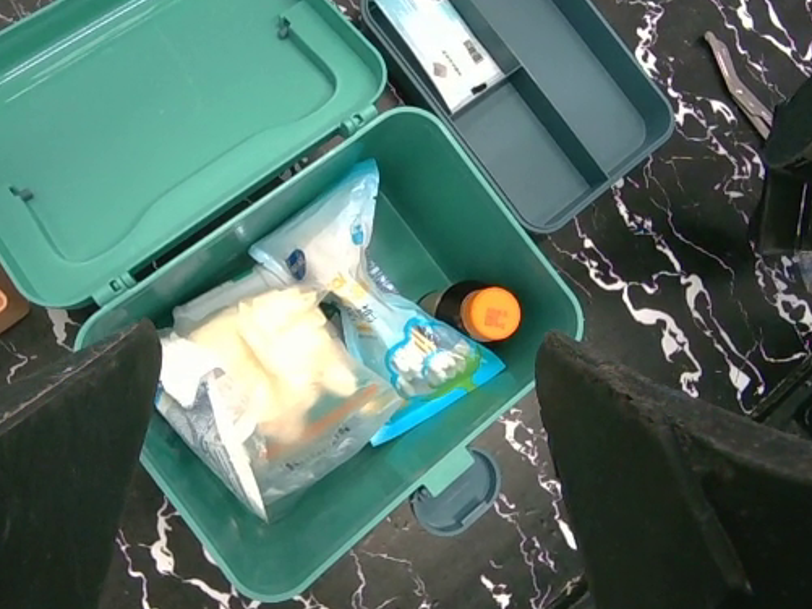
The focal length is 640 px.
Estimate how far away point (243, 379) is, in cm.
34.4
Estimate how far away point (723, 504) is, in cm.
7.3
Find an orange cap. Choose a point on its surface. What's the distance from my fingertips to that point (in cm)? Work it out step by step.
Where the fingertips would meet: pixel (343, 339), depth ≈ 14.9 cm
Orange cap: pixel (490, 311), depth ≈ 34.3 cm
Ahead = object depth - fingertip depth = 34.3 - 14.9 = 19.4 cm
Right of the fingertips ≈ 7.7 cm
Down from the fingertips ≈ 1.0 cm
Straight-line distance = √(ahead² + right² + down²) = √(19.4² + 7.7² + 1.0²) = 20.9 cm
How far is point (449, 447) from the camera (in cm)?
31.1
